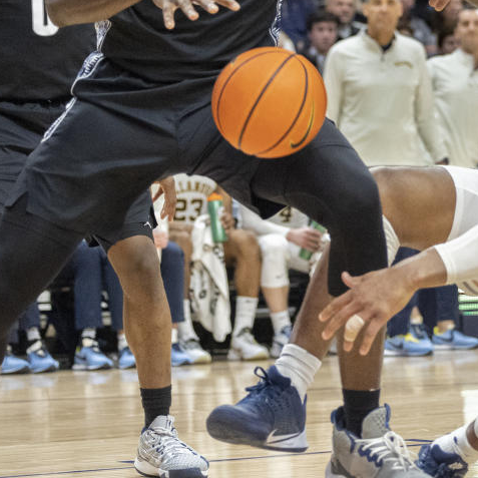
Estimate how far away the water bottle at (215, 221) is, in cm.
988.3
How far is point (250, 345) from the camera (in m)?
9.938
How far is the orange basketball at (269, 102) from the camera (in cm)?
385.7
